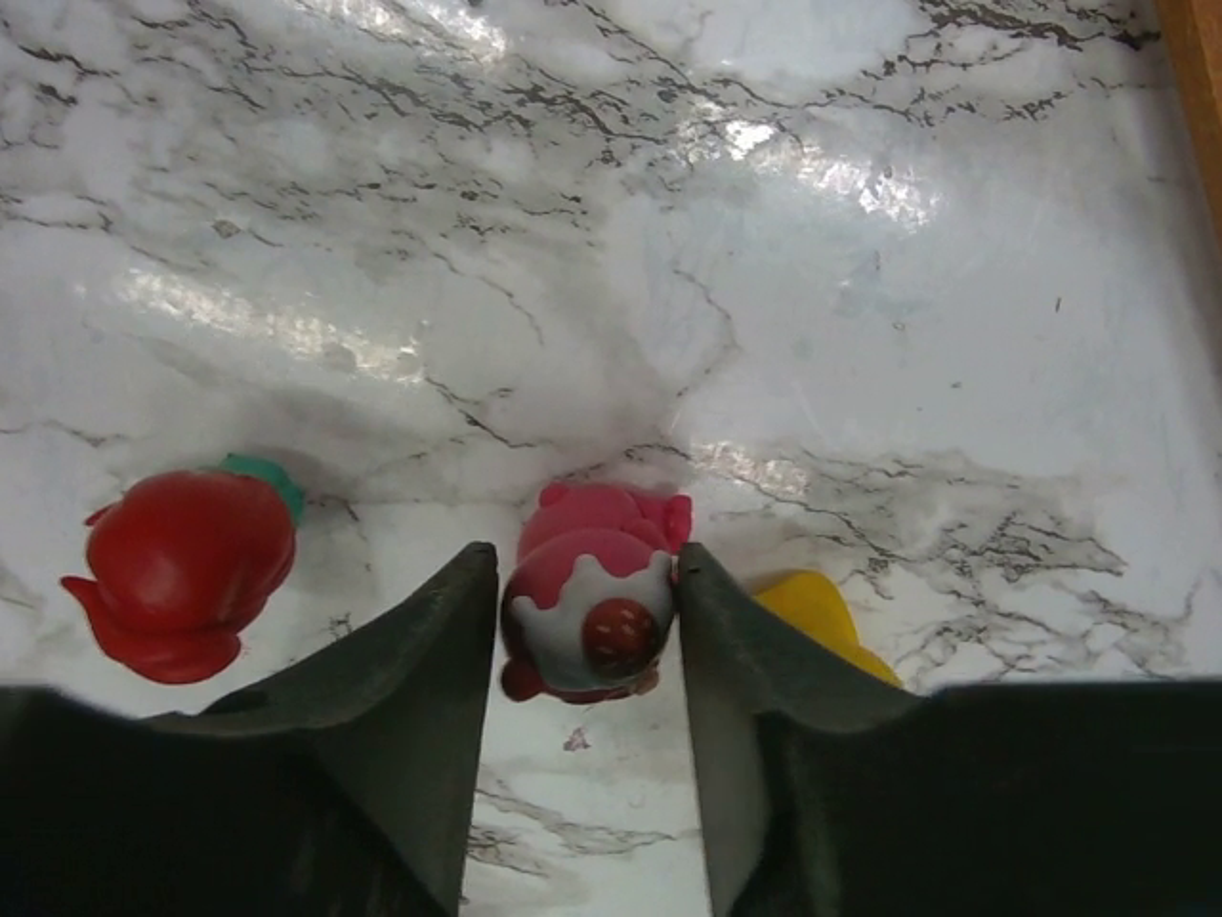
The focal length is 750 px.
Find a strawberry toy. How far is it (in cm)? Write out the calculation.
Location: (188, 554)
Edge pixels: (108, 507), (263, 605)
Size in the image = sqrt((263 - 108)^2 + (605 - 507)^2) = 183 px
Physical size ≈ 3.3 cm
Depth = focal length * physical size / size in the image = 750 * 3.3 / 183 = 13.5 cm
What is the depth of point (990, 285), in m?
0.167
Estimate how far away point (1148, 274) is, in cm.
16.8
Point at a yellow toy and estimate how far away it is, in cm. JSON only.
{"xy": [804, 600], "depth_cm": 18.5}
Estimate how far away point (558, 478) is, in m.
0.180
